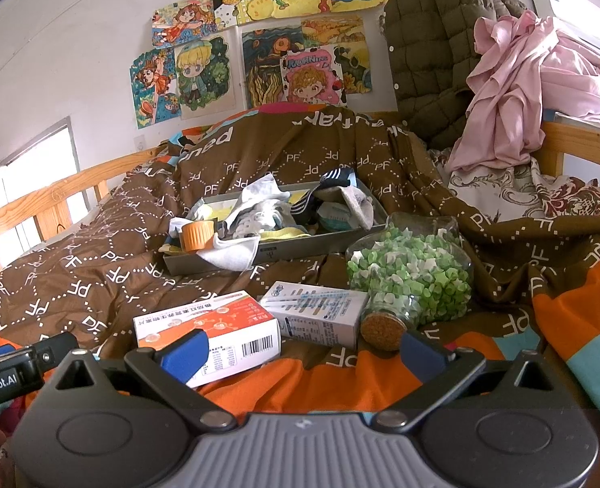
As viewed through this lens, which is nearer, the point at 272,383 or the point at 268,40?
the point at 272,383

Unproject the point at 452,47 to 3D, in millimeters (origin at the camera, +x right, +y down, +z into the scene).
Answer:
(413, -550, 615)

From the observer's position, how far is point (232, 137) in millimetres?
798

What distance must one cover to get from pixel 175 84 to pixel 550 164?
4.604ft

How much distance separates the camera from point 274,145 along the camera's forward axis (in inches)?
29.42

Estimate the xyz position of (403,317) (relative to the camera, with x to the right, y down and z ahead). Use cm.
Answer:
(8.9, 6.3, 24.1)

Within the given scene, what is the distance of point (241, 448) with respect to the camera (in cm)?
4.2

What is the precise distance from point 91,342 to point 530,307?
45.8cm

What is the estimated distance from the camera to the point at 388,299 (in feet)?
0.877

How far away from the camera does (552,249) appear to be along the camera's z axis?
0.249 meters

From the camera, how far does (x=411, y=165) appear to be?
0.645m

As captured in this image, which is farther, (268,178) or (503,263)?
(268,178)

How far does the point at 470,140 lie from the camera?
522 millimetres

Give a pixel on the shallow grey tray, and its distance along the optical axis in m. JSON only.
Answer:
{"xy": [285, 250], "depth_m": 0.428}

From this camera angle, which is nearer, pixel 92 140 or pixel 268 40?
pixel 268 40

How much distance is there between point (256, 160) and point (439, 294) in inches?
22.96

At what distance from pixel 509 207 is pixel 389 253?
0.715ft

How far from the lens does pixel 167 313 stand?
0.270m
